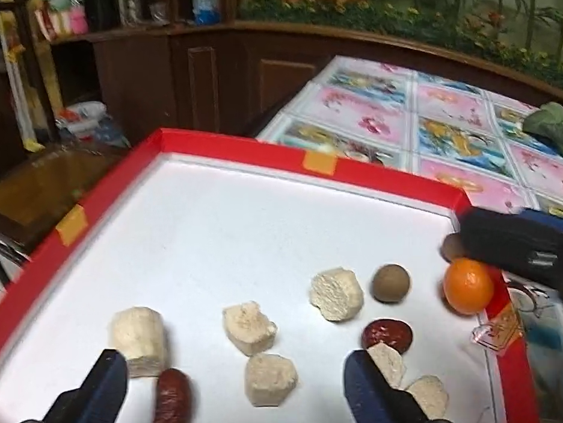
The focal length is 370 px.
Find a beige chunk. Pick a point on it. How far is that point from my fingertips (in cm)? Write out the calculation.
Where the fingertips would meet: at (234, 353), depth ≈ 13.1 cm
Beige chunk: at (270, 379), depth ≈ 14.8 cm
Forward = object depth - fingertip depth = 14.8 - 13.1 = 1.7 cm
Right of the fingertips ≈ 1.5 cm
Down from the fingertips ≈ 1.6 cm
Total distance = sqrt(forward^2 + right^2 + down^2) = sqrt(1.7^2 + 1.5^2 + 1.6^2) = 2.8 cm
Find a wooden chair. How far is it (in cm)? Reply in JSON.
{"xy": [29, 193], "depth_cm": 81.6}
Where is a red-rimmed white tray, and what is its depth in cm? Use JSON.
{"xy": [71, 229], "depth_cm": 20.1}
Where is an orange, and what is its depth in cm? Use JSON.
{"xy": [468, 286], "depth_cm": 17.9}
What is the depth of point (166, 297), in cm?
19.4
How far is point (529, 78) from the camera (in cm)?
90.5
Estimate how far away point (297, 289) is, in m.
0.203
